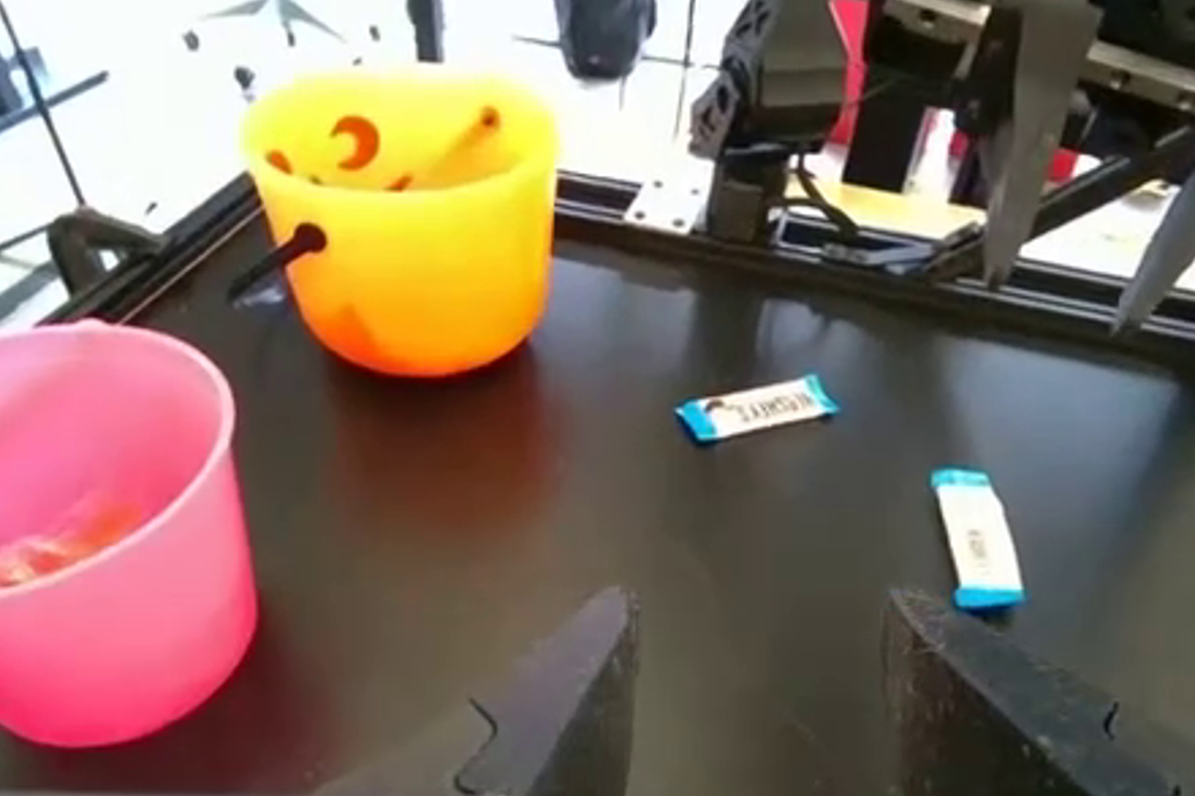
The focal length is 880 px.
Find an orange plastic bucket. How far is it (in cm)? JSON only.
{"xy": [403, 156], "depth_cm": 56.5}
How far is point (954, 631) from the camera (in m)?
0.090
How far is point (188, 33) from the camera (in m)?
3.123
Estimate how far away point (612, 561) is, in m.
0.443
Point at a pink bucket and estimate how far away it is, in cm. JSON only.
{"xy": [47, 417], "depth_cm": 37.3}
